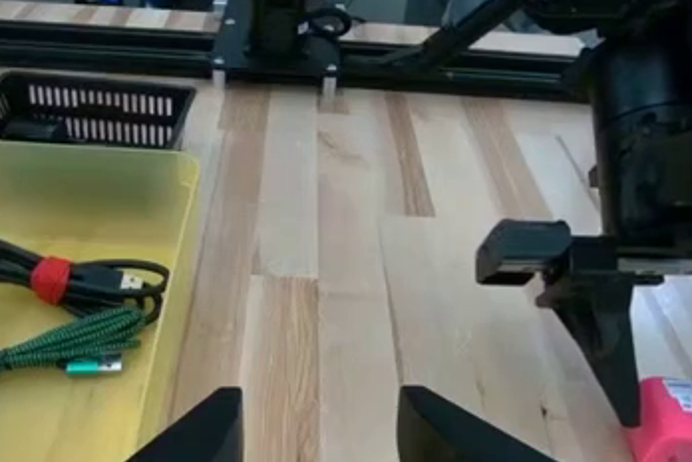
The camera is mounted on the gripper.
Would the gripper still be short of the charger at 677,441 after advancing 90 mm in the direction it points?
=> Yes.
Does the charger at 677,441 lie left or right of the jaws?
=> Hmm, right.
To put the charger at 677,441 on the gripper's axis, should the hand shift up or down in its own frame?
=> It's down in the gripper's frame.
